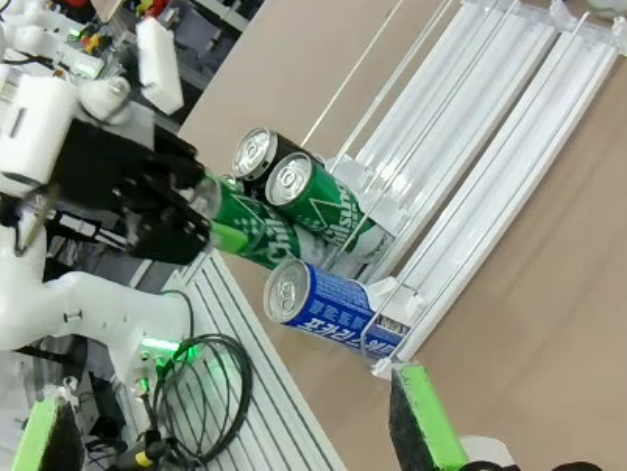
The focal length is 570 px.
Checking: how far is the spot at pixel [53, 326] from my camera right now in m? Measured from the camera, the spot at pixel [53, 326] is 0.868 m away.
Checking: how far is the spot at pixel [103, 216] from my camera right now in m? Measured from the camera, the spot at pixel [103, 216] is 0.409 m away.
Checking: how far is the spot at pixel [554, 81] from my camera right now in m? Measured from the camera, the spot at pixel [554, 81] is 0.483 m away.
